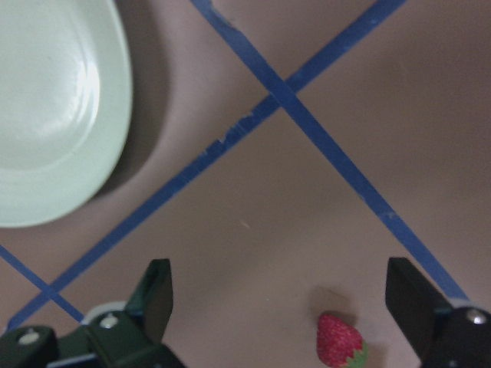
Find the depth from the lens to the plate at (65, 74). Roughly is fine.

Approx. 21 centimetres

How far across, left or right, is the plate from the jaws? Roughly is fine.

Left 12 centimetres

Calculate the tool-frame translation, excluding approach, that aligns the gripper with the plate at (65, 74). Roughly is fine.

Left 12 centimetres / up 9 centimetres

